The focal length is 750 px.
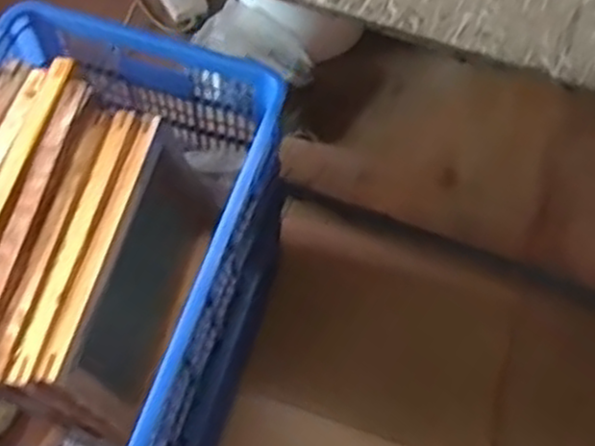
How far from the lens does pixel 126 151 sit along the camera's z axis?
38.38 inches

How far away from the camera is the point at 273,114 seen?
3.190 ft

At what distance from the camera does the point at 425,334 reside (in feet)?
4.741

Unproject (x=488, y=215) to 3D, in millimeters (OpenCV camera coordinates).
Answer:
(343, -16, 1342)

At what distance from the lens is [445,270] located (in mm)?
1448

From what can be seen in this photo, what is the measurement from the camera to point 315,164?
1389mm

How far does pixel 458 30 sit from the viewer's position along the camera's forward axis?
0.817 m

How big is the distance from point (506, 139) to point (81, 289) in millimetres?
821

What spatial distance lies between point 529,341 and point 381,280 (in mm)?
292

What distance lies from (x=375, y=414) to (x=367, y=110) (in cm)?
57.0

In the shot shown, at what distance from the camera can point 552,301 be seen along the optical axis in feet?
4.526

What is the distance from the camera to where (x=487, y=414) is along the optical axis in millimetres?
1388

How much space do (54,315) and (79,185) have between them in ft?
0.542

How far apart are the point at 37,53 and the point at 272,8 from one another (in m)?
0.521

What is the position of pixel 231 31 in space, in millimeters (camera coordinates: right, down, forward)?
(-126, -369, 1413)

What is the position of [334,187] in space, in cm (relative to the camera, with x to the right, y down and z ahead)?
(6.8, -6.8, 138.6)

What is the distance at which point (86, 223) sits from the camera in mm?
925
